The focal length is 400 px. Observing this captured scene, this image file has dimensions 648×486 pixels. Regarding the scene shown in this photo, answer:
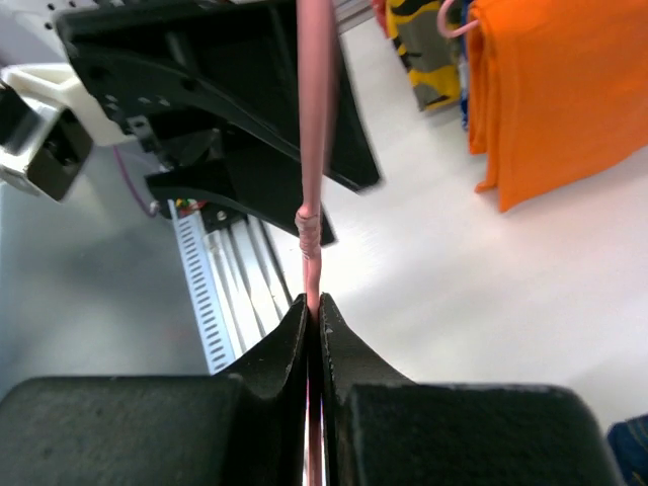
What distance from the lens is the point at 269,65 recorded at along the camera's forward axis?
15.9 centimetres

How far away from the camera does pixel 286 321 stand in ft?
0.364

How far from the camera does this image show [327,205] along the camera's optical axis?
573mm

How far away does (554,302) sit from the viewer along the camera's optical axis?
1.438 feet

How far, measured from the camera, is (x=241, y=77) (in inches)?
6.12

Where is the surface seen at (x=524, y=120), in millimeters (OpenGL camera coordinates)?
(173, 108, -338)

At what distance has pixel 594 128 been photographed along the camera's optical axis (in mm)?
371

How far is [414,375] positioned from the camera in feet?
1.464

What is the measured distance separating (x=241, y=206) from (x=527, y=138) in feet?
0.899

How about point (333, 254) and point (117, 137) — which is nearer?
point (117, 137)

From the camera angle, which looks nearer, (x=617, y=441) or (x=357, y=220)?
(x=617, y=441)

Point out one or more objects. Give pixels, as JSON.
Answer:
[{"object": "thin pink wire hanger", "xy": [316, 101]}]

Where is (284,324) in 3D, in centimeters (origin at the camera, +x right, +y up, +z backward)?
(-1.1, -2.1, -10.9)

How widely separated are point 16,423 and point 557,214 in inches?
21.44

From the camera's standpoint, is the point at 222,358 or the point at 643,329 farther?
the point at 222,358

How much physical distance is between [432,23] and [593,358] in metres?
0.395

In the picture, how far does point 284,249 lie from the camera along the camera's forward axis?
1.836 feet

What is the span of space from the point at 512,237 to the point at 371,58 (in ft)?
1.295
